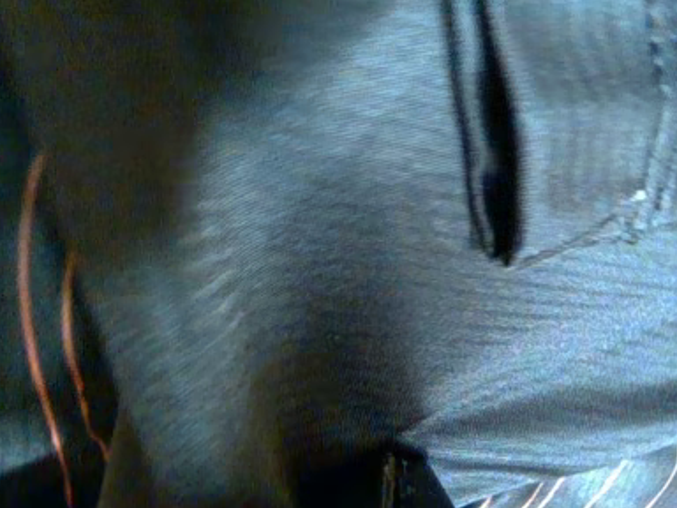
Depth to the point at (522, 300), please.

9.4 centimeters, roughly.

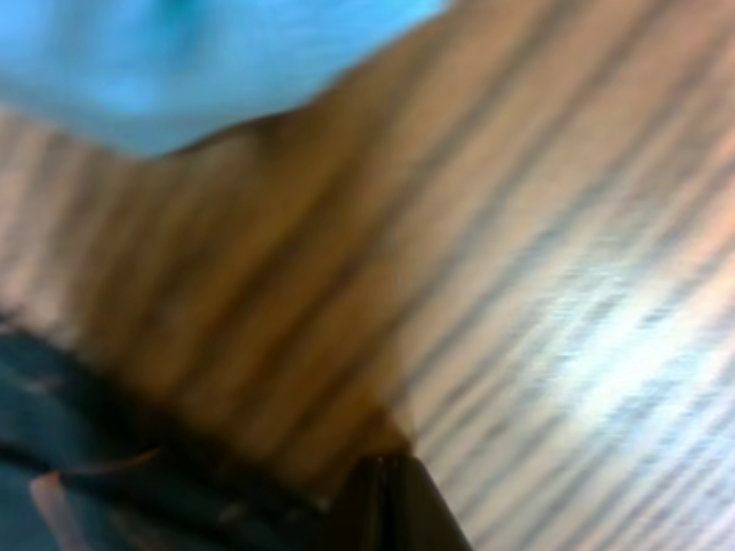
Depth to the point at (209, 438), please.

9.5 centimeters, roughly.

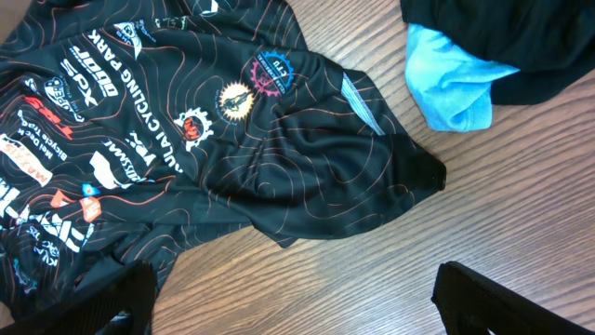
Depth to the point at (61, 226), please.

39.1 centimeters, roughly.

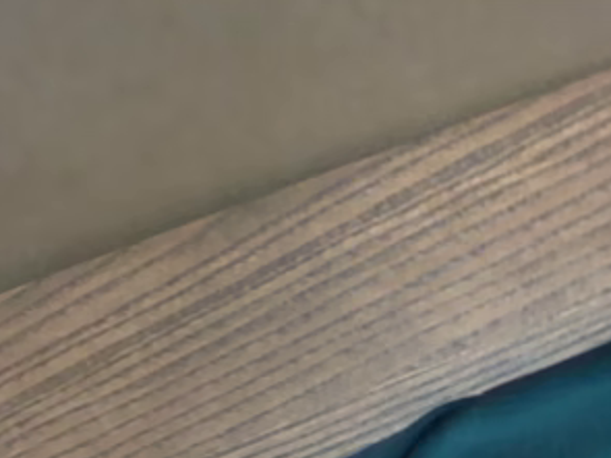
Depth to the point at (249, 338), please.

19.1 centimeters, roughly.

